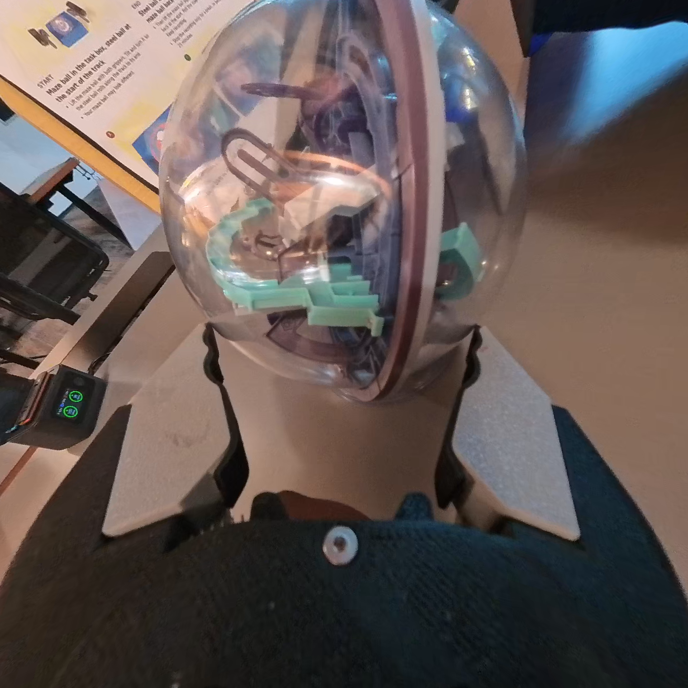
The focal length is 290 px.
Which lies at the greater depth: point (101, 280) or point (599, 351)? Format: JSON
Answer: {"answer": "point (101, 280)"}
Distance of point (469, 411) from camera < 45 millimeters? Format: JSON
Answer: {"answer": false}
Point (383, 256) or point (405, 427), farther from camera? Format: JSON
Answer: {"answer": "point (405, 427)"}
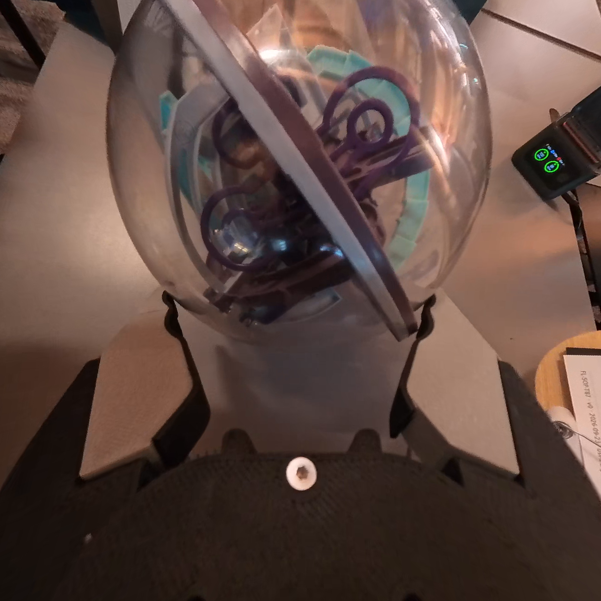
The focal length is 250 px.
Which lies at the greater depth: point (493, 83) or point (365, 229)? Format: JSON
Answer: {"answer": "point (493, 83)"}
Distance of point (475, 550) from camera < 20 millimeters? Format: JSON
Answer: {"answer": false}
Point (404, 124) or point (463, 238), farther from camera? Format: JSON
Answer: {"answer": "point (463, 238)"}
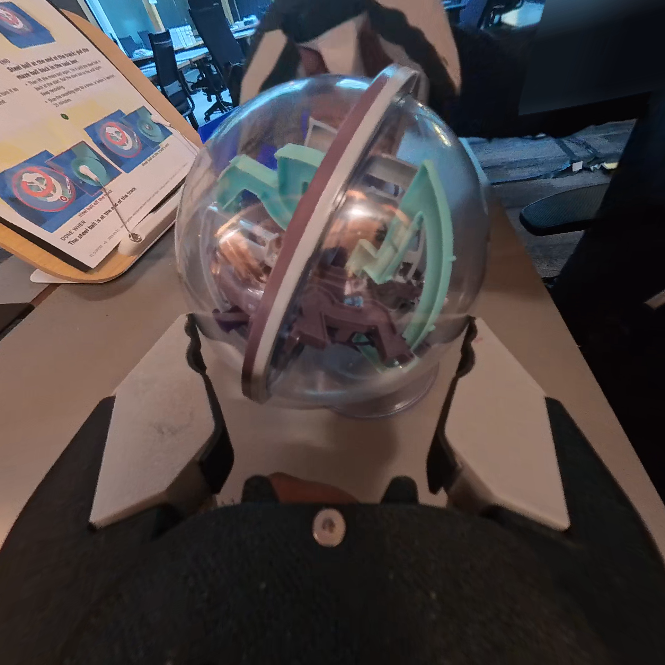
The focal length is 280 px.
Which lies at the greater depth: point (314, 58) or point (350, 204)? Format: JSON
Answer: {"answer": "point (314, 58)"}
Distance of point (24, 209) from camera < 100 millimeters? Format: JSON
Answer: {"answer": false}
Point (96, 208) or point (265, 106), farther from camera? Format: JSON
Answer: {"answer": "point (96, 208)"}
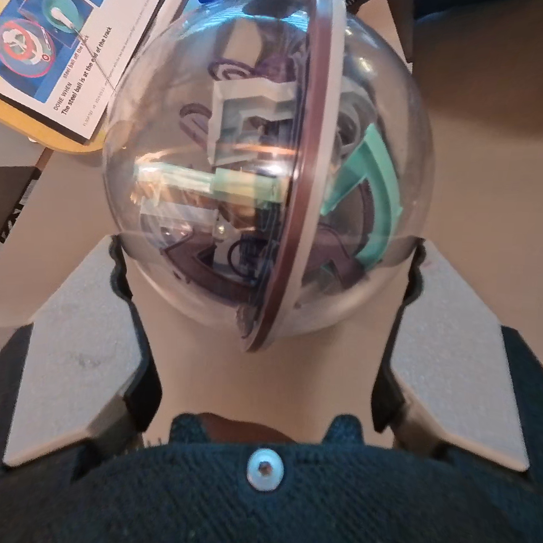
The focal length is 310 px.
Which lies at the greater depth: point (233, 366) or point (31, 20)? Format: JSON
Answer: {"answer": "point (31, 20)"}
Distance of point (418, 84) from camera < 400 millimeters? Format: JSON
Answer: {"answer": true}
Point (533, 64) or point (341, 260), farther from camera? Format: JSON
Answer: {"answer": "point (533, 64)"}
